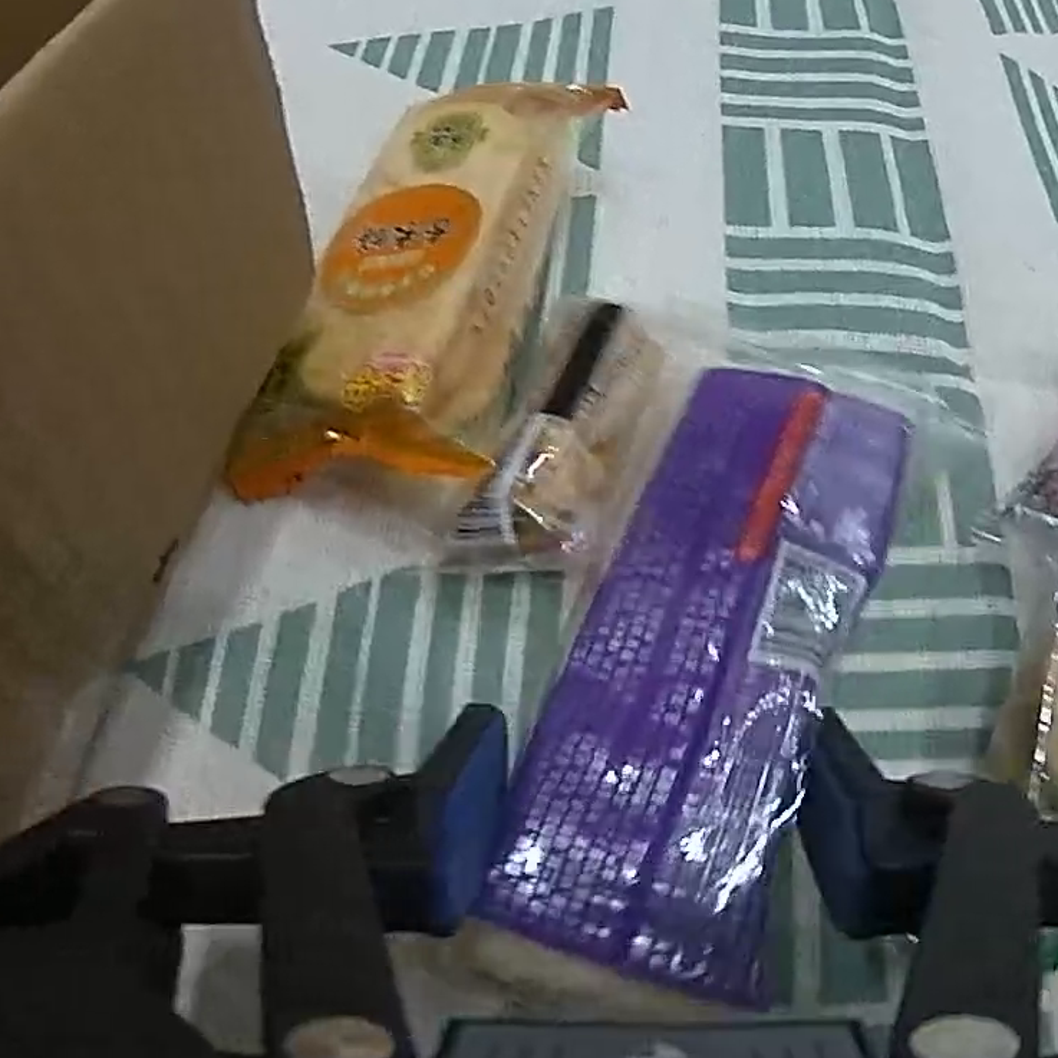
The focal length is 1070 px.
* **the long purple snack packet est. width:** 3.7cm
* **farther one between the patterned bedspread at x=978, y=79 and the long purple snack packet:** the patterned bedspread
